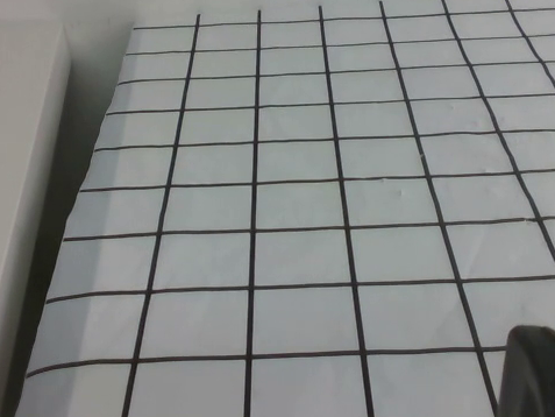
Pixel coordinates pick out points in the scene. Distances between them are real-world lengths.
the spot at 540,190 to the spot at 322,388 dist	17.5 cm
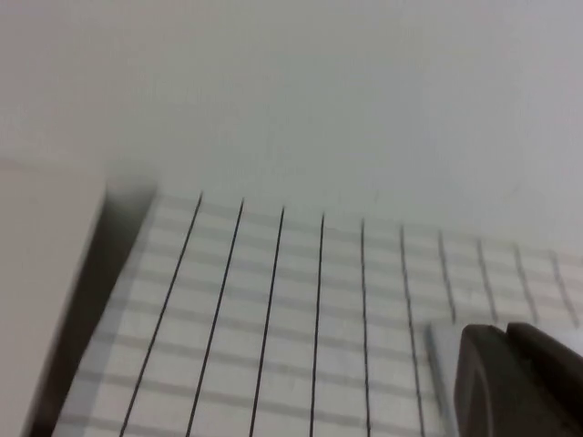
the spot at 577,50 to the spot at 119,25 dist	41.3 cm
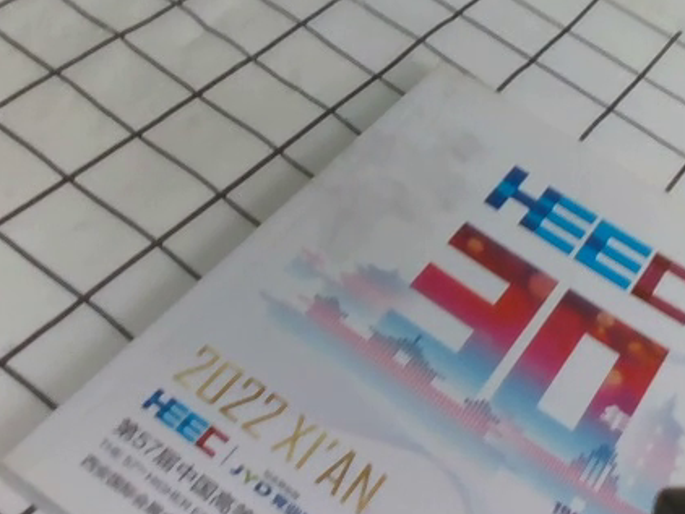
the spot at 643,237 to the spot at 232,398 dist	21.0 cm
